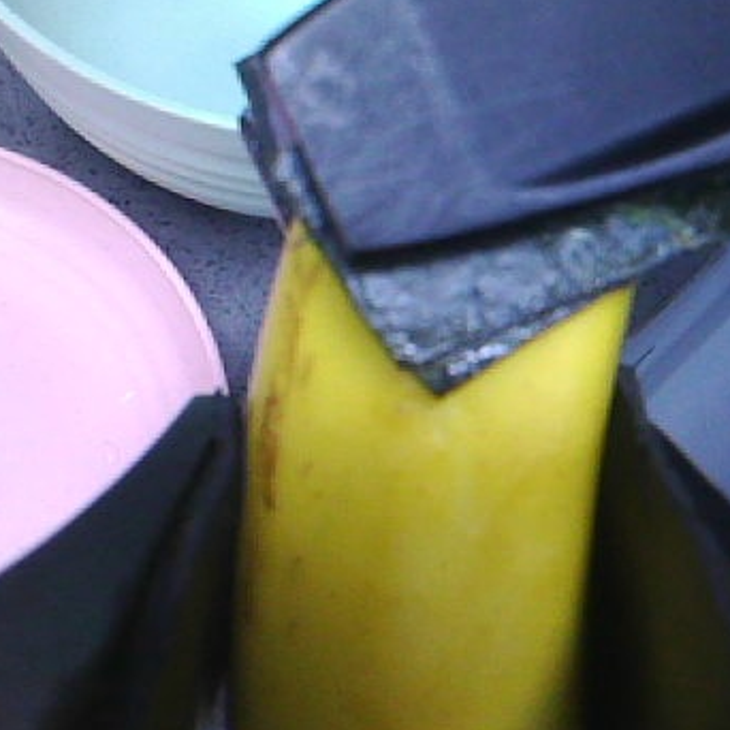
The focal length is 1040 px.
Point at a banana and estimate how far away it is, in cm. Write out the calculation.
Location: (417, 530)
Edges: (243, 513), (586, 556)
Size in pixels = sqrt((586 - 243)^2 + (556 - 513)^2) = 346 px
Actual size: about 3.7 cm
Distance = focal length * actual size / size in pixels = 1040 * 3.7 / 346 = 11.1 cm
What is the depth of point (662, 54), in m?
0.095
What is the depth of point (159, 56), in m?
0.338
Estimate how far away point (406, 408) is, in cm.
10.3
